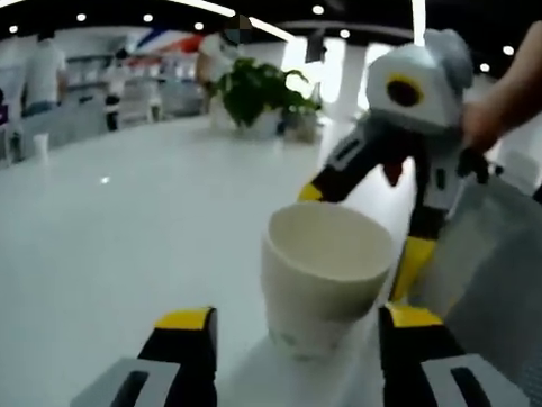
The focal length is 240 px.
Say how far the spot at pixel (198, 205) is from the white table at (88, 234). 0.186 metres
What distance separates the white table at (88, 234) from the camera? 0.267 metres
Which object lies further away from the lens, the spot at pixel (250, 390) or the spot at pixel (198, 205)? the spot at pixel (198, 205)
